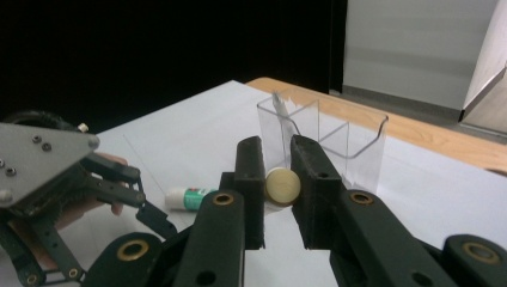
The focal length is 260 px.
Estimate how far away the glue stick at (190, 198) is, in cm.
31.0
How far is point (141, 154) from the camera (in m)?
0.439
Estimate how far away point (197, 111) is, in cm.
55.0
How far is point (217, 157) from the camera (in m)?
0.403
